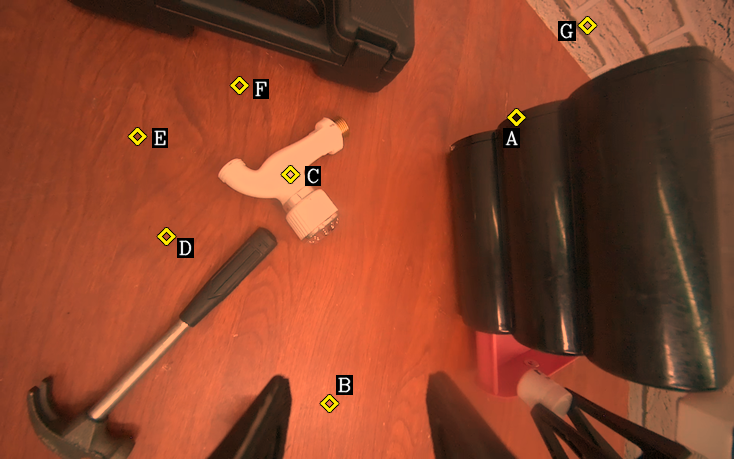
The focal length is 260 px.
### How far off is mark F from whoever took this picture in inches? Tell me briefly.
Depth: 8.0 inches.

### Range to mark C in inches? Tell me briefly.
7.7 inches or so.

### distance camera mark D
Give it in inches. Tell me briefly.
I'd say 7.0 inches.

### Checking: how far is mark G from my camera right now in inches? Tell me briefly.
Approximately 16.9 inches.

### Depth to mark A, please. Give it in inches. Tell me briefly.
8.8 inches.

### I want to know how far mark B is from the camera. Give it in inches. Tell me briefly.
Somewhere near 9.1 inches.

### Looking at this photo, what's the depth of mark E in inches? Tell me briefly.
I'd estimate 6.8 inches.

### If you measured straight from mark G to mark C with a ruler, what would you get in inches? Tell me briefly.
Looks like 22.4 inches.

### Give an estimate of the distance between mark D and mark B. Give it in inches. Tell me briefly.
7.3 inches

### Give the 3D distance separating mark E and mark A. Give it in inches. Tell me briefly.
Around 11.5 inches, point to point.

